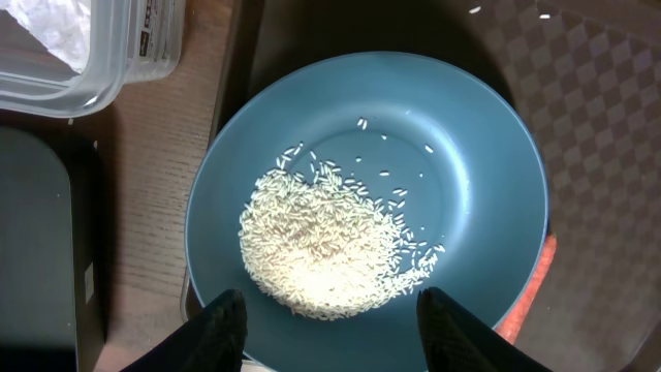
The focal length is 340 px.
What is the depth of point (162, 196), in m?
0.211
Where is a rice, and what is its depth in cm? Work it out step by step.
Pixel: (320, 238)
Opposite edges: (290, 308), (362, 197)
Size in pixels = √((362 − 290)² + (308 − 197)²) = 132 px
Actual size ≈ 9.5 cm
Distance = focal length × actual size ÷ size in pixels = 340 × 9.5 ÷ 132 = 24.5 cm
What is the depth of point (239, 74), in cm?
19.4
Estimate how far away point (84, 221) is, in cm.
17.9
